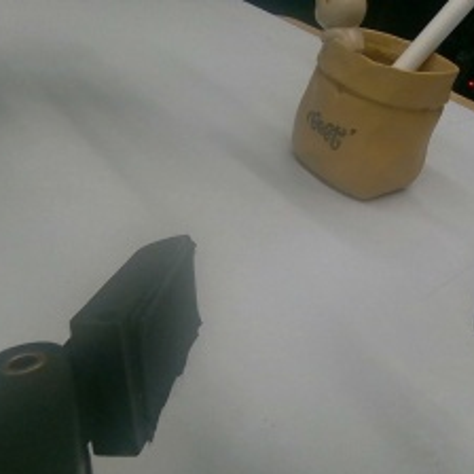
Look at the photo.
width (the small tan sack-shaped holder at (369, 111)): 75 mm.
